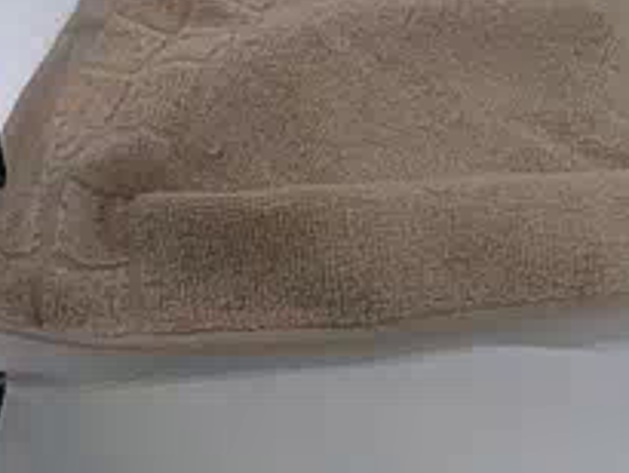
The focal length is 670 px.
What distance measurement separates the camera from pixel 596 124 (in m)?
0.28

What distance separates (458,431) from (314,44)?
15.2cm

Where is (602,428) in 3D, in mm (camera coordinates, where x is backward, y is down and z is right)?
(-220, 62, 91)

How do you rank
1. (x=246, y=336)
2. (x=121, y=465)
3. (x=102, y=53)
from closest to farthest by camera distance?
(x=121, y=465) → (x=246, y=336) → (x=102, y=53)

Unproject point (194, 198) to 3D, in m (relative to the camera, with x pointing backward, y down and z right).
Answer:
(-0.225, -0.013, -0.041)

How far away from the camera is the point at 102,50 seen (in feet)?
0.84

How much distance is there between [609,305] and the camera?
24.3cm

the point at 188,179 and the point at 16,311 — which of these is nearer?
the point at 16,311

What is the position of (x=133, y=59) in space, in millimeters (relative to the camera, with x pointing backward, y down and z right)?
(-256, -68, -71)

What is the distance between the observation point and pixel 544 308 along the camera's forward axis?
0.777ft

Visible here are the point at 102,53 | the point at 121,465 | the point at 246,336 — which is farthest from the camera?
the point at 102,53

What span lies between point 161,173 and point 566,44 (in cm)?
18.0

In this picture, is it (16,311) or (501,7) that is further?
(501,7)

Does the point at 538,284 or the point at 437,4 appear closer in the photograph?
the point at 538,284

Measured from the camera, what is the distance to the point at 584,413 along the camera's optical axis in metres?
0.22

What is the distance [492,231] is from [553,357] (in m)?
0.05

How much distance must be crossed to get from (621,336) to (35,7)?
256 mm

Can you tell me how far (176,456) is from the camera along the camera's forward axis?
0.19 meters

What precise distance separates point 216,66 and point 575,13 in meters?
0.16

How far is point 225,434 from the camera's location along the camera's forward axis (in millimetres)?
194

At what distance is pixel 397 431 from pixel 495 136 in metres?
0.13

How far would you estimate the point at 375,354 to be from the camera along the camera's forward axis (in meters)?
0.22

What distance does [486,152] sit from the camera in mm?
266
